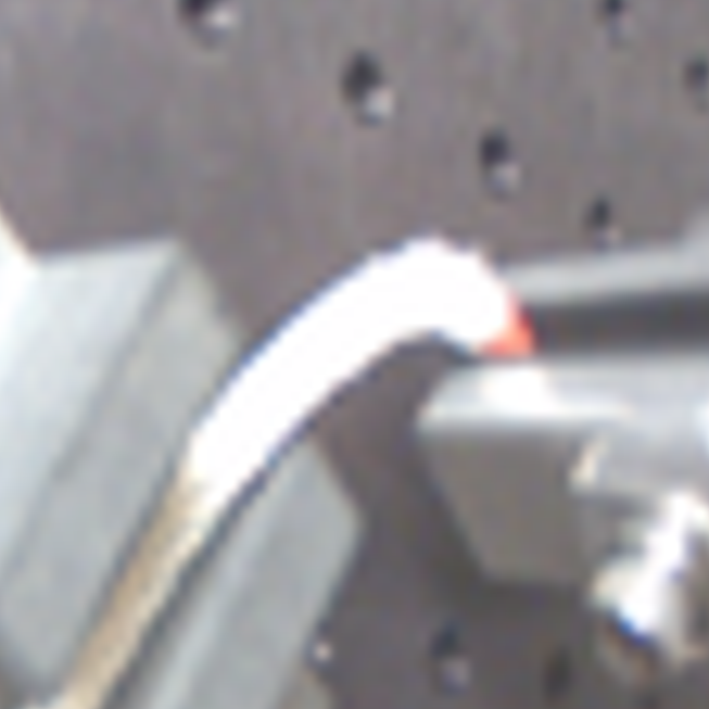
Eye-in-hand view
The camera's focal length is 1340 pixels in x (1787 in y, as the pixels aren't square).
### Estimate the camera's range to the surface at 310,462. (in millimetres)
Approximately 114 millimetres

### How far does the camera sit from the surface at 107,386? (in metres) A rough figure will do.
Approximately 0.10 metres

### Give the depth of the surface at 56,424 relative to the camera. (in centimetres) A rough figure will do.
Approximately 10 centimetres

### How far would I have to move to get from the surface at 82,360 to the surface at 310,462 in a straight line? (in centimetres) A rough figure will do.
Approximately 2 centimetres

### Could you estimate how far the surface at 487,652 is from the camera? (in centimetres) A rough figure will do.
Approximately 17 centimetres

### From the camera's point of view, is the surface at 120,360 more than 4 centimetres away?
Yep

